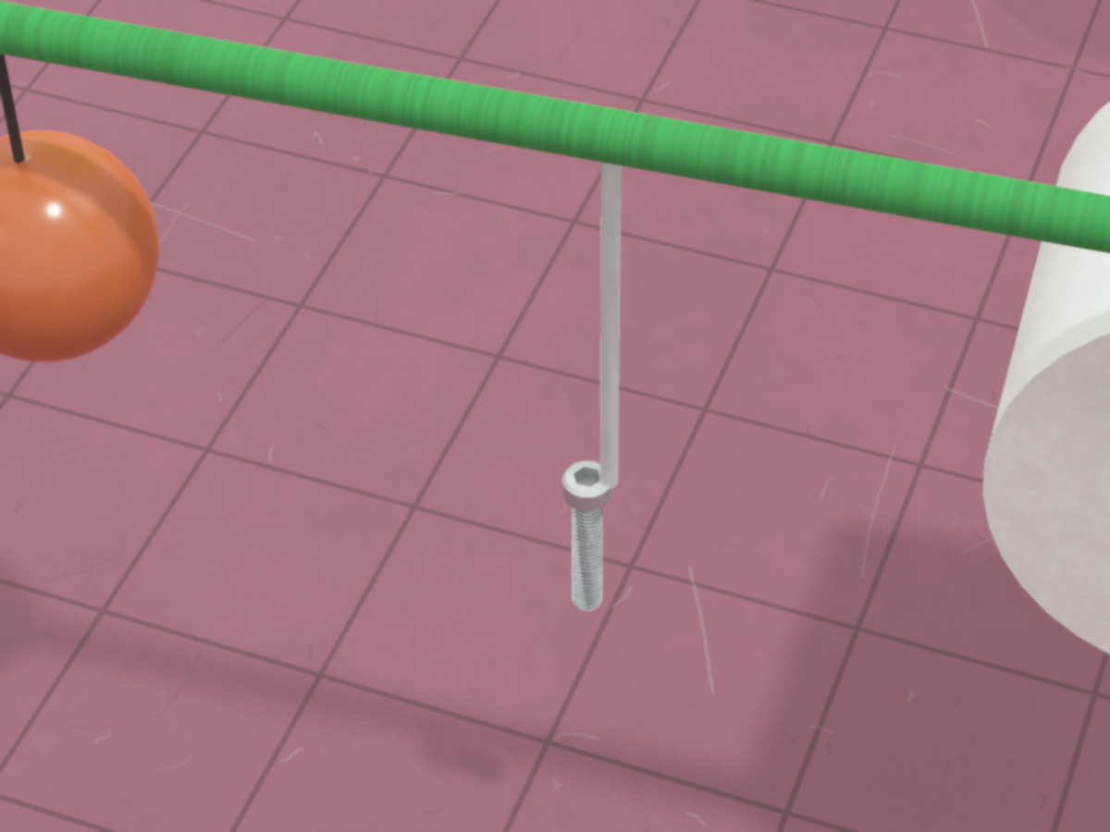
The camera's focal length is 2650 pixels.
the spot at pixel (698, 246) → the bolt near (586, 531) length: 0.21 m
the ball near (70, 248) distance from the spot at pixel (854, 446): 0.23 m
depth difference (the spot at pixel (698, 246) farther than the spot at pixel (120, 201)): 0.21 m
the ball near (70, 248) depth: 0.47 m
the spot at pixel (173, 176) vs the bolt near (586, 531) farther: the spot at pixel (173, 176)
